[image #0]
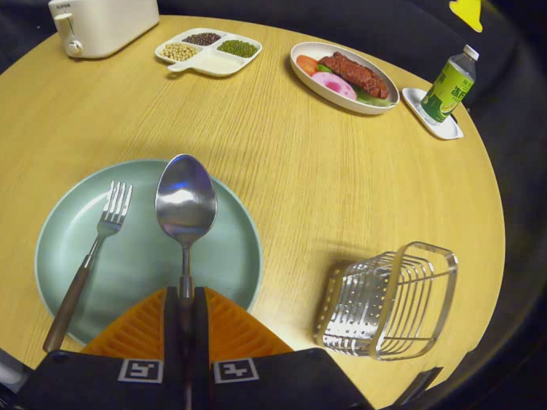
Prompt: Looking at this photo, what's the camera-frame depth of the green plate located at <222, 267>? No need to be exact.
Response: ~0.23 metres

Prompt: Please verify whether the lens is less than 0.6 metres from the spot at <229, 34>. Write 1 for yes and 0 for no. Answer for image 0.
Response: 1

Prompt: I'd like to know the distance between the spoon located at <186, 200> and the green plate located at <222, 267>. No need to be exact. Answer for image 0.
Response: ~0.09 metres

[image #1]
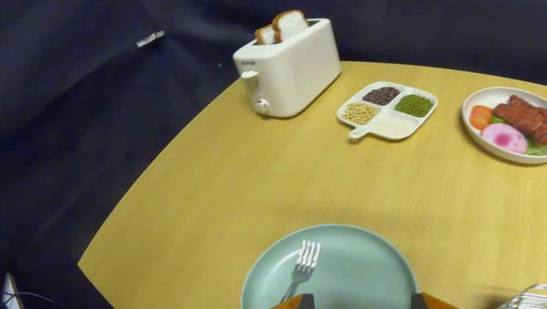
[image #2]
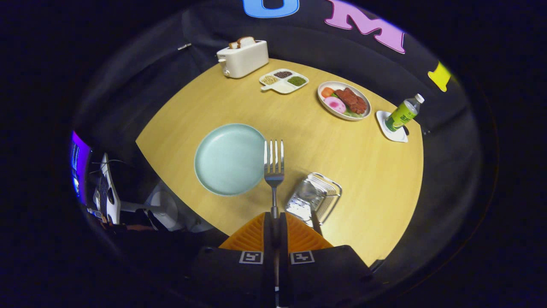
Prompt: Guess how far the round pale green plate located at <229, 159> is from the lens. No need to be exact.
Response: ~0.36 metres

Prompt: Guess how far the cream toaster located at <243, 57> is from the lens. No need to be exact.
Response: ~0.40 metres

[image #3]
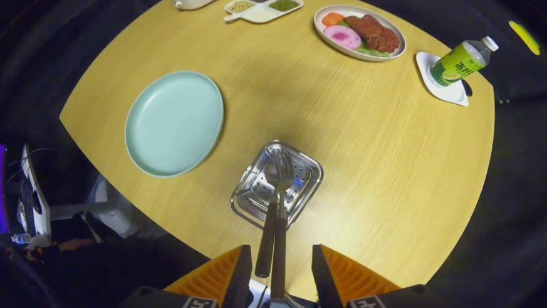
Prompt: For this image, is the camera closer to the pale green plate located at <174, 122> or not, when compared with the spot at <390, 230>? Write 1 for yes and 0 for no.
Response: 0

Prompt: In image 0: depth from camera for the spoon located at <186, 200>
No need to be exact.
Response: ~0.16 metres

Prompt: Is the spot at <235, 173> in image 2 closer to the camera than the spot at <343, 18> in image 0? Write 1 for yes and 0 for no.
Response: 1

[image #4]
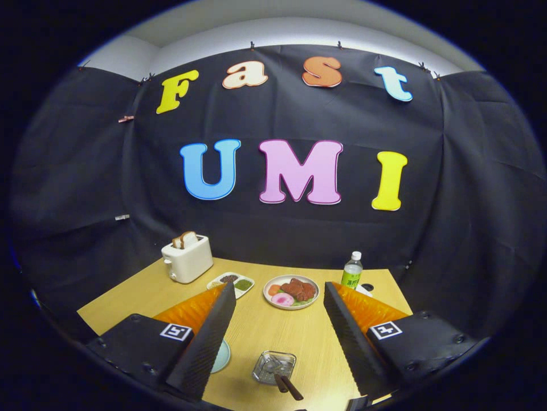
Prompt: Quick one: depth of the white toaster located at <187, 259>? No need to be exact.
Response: ~0.67 metres

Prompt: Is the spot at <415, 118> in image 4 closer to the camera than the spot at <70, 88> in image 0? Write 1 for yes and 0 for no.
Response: 0

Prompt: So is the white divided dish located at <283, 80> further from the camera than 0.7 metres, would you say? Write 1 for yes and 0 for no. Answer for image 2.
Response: 0

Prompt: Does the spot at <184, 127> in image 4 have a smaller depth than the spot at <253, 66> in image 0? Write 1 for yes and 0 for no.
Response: 0

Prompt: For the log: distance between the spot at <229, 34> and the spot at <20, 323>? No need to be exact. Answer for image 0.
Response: ~0.62 metres

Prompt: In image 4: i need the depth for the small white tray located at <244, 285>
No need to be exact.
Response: ~0.67 metres

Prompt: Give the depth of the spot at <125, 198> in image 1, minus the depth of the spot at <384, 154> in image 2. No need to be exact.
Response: 0.31 metres

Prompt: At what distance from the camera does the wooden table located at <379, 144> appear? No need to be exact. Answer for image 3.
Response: ~0.31 metres

